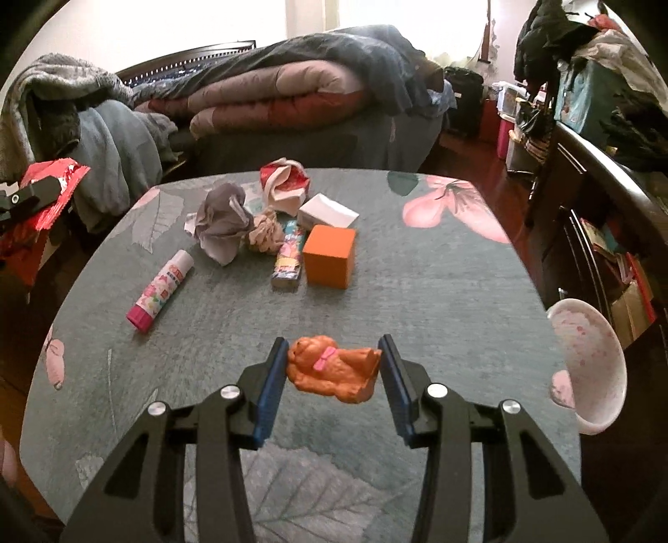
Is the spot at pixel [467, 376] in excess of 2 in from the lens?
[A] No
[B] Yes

[B]

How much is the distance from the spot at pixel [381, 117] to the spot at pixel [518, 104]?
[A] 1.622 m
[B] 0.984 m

[A]

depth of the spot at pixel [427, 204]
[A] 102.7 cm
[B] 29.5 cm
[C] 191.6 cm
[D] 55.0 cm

[B]

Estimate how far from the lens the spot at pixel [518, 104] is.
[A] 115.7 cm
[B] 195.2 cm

[A]

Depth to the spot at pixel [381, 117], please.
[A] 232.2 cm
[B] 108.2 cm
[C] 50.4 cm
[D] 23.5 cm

[C]

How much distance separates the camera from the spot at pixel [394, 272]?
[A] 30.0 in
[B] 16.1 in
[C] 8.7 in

[C]

